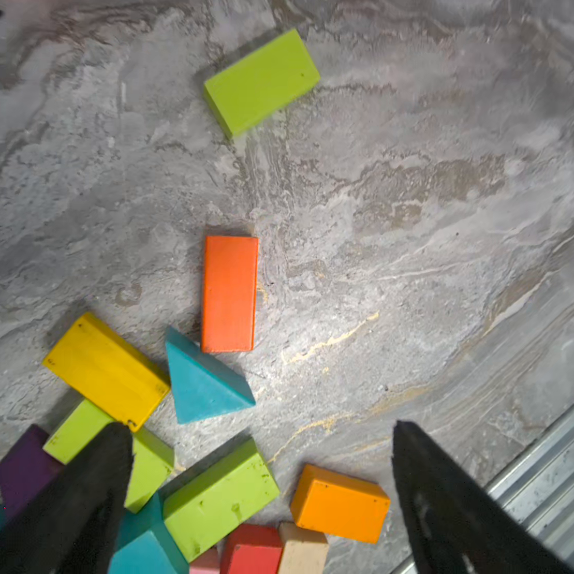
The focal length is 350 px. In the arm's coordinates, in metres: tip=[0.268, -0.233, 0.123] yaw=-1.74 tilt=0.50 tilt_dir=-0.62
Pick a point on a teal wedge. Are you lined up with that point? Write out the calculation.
Teal wedge: at (205, 382)
Going straight down, the gripper lands at: (223, 342)
Offset right in the picture ≈ -0.011 m
Offset up in the picture ≈ -0.015 m
Picture right, in the arm's axes = (cos(yaw), sin(yaw)) = (cos(-1.74), sin(-1.74)) = (-0.168, -0.986)
Picture up, in the arm's axes = (-sin(yaw), cos(yaw)) = (0.986, -0.168)
Move = offset right · picture right + offset up · picture up = -0.011 · (-0.168, -0.986) + (-0.015) · (0.986, -0.168) = (-0.013, 0.013) m
Target = tip + move = (0.268, -0.233) + (-0.013, 0.013) = (0.255, -0.220) m
Distance to move = √((-0.013)² + 0.013²) = 0.018 m
Lined up (within 0.02 m)? 0.018 < 0.02, so yes
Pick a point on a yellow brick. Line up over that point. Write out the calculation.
Yellow brick: at (106, 370)
Going straight down, the gripper lands at: (223, 342)
Offset right in the picture ≈ -0.060 m
Offset up in the picture ≈ -0.011 m
Picture right, in the arm's axes = (cos(yaw), sin(yaw)) = (cos(-1.74), sin(-1.74)) = (-0.168, -0.986)
Picture up, in the arm's axes = (-sin(yaw), cos(yaw)) = (0.986, -0.168)
Move = offset right · picture right + offset up · picture up = -0.060 · (-0.168, -0.986) + (-0.011) · (0.986, -0.168) = (-0.001, 0.061) m
Target = tip + move = (0.268, -0.233) + (-0.001, 0.061) = (0.267, -0.172) m
Distance to move = √((-0.001)² + 0.061²) = 0.061 m
Lined up to begin with (within 0.02 m)? 0.061 ≥ 0.02, so no
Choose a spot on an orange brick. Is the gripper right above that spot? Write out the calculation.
Orange brick: at (229, 294)
Going straight down, the gripper lands at: (223, 342)
Offset right in the picture ≈ 0.003 m
Offset up in the picture ≈ 0.024 m
Picture right, in the arm's axes = (cos(yaw), sin(yaw)) = (cos(-1.74), sin(-1.74)) = (-0.168, -0.986)
Picture up, in the arm's axes = (-sin(yaw), cos(yaw)) = (0.986, -0.168)
Move = offset right · picture right + offset up · picture up = 0.003 · (-0.168, -0.986) + 0.024 · (0.986, -0.168) = (0.023, -0.007) m
Target = tip + move = (0.268, -0.233) + (0.023, -0.007) = (0.291, -0.240) m
Distance to move = √(0.023² + (-0.007)²) = 0.024 m
Lined up (within 0.02 m)? 0.024 ≥ 0.02, so no
